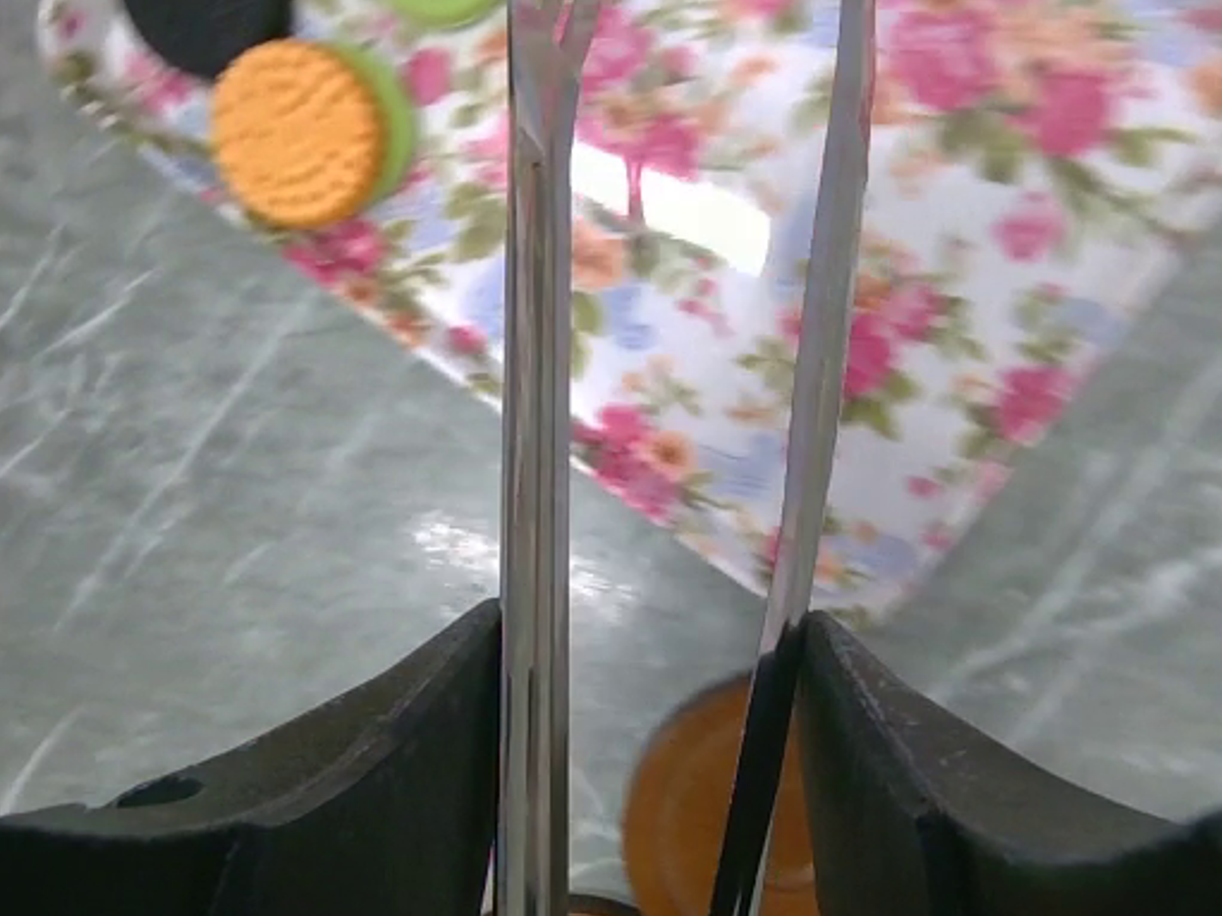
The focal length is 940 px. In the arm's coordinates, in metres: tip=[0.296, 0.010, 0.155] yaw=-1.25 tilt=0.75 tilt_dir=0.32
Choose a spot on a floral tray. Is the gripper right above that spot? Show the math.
Floral tray: pixel (1084, 87)
Going straight down, the gripper lands at: (680, 515)
Gap right in the image ≈ 0.114 m
Gap up in the image ≈ 0.123 m
Image right, in the arm's axes = (cos(yaw), sin(yaw)) = (cos(-1.25), sin(-1.25)) = (0.315, -0.949)
Image up, in the arm's axes = (-sin(yaw), cos(yaw)) = (0.949, 0.315)
Move = gap right · image right + gap up · image up = 0.114 · (0.315, -0.949) + 0.123 · (0.949, 0.315) = (0.153, -0.069) m
New position = tip + move = (0.296, 0.010) + (0.153, -0.069) = (0.449, -0.059) m
Length of the move = √(0.153² + (-0.069)²) = 0.168 m
Lined up (within 0.02 m)? 0.168 ≥ 0.02, so no
